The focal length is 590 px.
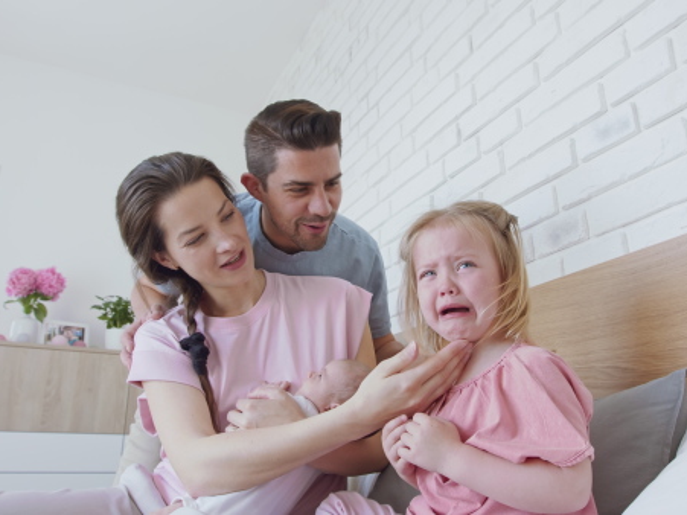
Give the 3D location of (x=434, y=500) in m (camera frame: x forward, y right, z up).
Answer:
(0.92, 0.14, -0.38)

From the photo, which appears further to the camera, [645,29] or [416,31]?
[416,31]

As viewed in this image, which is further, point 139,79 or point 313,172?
point 139,79

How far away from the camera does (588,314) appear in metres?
1.27

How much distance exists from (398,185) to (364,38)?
36.1 inches

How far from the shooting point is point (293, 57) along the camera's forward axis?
152 inches

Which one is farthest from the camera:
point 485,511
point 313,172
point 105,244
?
point 105,244

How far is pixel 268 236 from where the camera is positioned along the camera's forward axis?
1657 mm

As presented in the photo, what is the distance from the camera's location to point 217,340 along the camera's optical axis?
1285 mm

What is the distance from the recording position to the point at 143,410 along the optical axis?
4.33ft

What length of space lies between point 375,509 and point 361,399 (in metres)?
0.25

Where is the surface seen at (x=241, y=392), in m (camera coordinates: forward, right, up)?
(1.24, -0.21, -0.28)

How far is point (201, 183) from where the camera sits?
51.2 inches

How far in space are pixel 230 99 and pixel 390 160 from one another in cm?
238

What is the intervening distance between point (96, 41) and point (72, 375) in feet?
6.76

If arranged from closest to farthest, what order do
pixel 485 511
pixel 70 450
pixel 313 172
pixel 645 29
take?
pixel 485 511
pixel 645 29
pixel 313 172
pixel 70 450

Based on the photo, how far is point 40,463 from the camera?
9.93ft

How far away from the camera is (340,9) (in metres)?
3.18

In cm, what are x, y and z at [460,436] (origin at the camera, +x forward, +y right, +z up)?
(91, 18, -28)

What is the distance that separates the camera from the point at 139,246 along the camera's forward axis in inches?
51.5

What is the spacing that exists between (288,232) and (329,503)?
0.73 meters

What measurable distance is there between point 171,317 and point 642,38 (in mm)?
1180

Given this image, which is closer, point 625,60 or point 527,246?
point 625,60
